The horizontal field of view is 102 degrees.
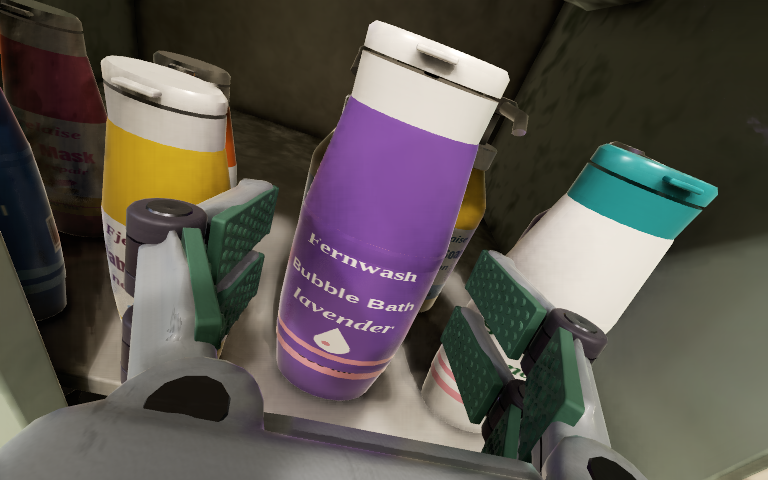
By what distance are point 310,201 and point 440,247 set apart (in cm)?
6.2

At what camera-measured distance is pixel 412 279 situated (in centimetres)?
14.4

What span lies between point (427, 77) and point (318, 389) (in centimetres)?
17.9

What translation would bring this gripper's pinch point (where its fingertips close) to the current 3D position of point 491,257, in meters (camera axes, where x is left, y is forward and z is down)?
(-0.050, -0.001, -0.010)

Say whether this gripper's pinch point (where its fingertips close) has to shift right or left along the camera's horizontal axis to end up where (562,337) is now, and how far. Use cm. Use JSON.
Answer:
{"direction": "right", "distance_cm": 5.3}

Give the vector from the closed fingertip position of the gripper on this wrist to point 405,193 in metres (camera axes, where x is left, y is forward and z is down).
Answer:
(-0.015, -0.006, -0.035)

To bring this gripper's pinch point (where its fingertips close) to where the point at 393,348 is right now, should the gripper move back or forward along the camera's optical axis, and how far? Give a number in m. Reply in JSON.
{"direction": "forward", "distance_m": 0.047}

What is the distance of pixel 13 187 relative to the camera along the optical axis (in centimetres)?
14.0

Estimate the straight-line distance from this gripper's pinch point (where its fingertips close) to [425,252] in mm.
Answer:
29

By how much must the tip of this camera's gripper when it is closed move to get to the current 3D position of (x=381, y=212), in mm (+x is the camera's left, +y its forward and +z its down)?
(-5, -2, -28)

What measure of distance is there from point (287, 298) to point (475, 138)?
0.122m

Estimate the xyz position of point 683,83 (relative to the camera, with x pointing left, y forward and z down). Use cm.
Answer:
(-24.8, 25.8, -13.0)

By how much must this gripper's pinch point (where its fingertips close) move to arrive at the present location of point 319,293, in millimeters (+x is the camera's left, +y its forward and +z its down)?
(25, 24, 9)

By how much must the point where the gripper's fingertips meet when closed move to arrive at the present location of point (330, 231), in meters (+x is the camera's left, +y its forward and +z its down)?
(0.017, 0.008, -0.021)

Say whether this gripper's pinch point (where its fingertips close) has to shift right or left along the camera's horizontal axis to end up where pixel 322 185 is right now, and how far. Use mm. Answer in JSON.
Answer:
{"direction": "left", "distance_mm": 20}

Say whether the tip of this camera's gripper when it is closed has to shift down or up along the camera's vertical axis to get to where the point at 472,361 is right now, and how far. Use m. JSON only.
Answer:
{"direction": "down", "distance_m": 0.029}

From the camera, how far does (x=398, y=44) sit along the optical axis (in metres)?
0.102

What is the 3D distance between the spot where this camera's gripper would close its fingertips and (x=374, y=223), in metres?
0.024

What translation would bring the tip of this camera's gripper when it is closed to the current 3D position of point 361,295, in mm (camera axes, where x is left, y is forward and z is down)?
(4, 18, 9)

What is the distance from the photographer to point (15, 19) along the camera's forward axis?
16.8 cm
